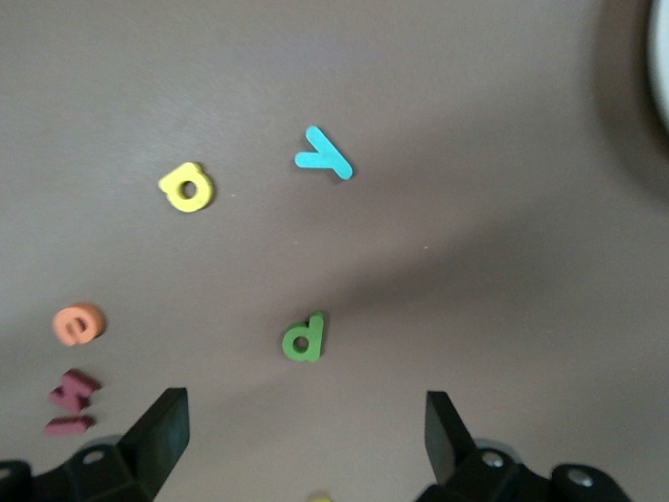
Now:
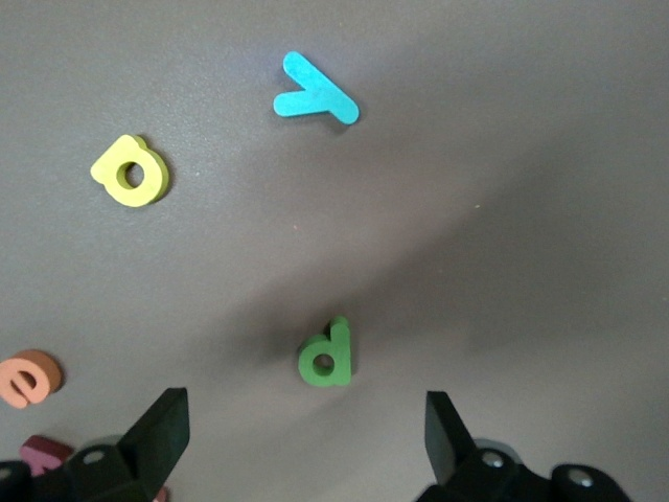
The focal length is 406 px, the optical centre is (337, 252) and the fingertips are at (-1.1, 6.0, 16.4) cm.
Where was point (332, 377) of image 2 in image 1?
[305, 355]
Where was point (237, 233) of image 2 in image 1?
[254, 241]
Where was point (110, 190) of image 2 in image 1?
[169, 197]
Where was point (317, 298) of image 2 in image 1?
[303, 295]
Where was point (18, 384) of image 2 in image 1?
[71, 327]
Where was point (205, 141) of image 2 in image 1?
[242, 174]
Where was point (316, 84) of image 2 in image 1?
[325, 149]
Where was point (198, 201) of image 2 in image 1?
[230, 214]
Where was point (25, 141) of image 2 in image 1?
[115, 154]
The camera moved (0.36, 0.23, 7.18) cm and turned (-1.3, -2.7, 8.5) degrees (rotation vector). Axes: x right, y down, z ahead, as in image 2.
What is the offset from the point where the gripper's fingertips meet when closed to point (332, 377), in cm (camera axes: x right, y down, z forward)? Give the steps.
In image 1: (305, 355)
Lens distortion: small
Without the rotation = (305, 355) rotated by (1.3, 2.7, -8.5) degrees = (339, 347)
Disparity in y = 347 - 377 = -30 px
Pixels from centre = 347 - 252 = 95 px
Depth = (focal length · move down - pixels from centre · move ahead) / disparity = (406 · 0.23 - 95 · 7.18) / (-30) = (93.38 - 682.1) / (-30) = -588.72 / (-30) = 19.6 cm
Right of the camera = (x - centre x) · depth / focal length = (332 - 337) · 19.6 / 406 = -0.2 cm
Down from the camera = (y - centre y) · depth / focal length = (377 - 252) · 19.6 / 406 = 6.0 cm
Offset = (right, down, depth) - fingertips = (-0.2, 6.0, 19.6) - (-1.1, 6.0, 16.4) = (0.9, 0.0, 3.2) cm
Is that point where the fingertips would close? no
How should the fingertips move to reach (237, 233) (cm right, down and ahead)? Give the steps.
In image 1: (254, 241)
Lens distortion: small
Without the rotation = (254, 241) rotated by (1.3, 2.7, -8.5) degrees = (272, 243)
Disparity in x = 272 - 237 = 35 px
Pixels from centre = 272 - 337 = -65 px
Depth = (focal length · move right - pixels from centre · move ahead) / disparity = (406 · 0.36 - (-65) · 7.18) / 35 = (146.16 - (-466.7)) / 35 = 612.86 / 35 = 17.5 cm
Right of the camera = (x - centre x) · depth / focal length = (237 - 337) · 17.5 / 406 = -4.3 cm
Down from the camera = (y - centre y) · depth / focal length = (233 - 252) · 17.5 / 406 = -0.8 cm
Offset = (right, down, depth) - fingertips = (-4.3, -0.8, 17.5) - (-1.1, 6.0, 16.4) = (-3.2, -6.8, 1.1) cm
Is that point where the fingertips would close? no
